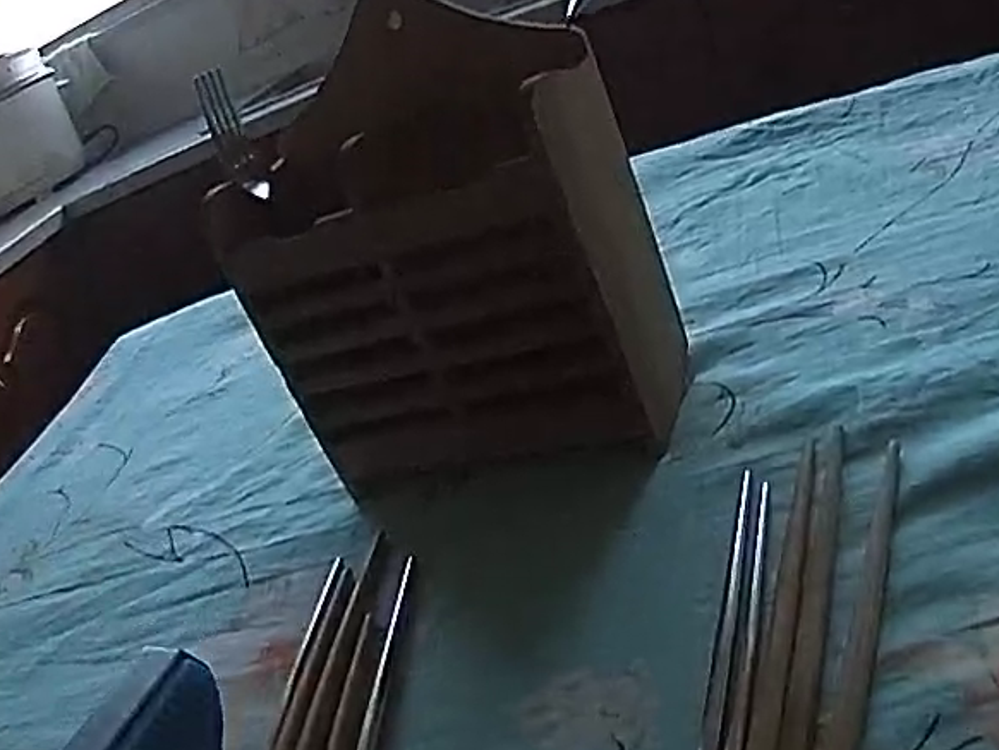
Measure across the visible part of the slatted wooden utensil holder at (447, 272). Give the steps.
Real size ≈ 18.5 cm
Edges: (354, 9), (506, 458)
Size in the image = √((506 − 354)² + (458 − 9)²) = 474 px
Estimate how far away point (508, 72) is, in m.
0.380
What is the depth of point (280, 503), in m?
0.443
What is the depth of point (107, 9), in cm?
204.4
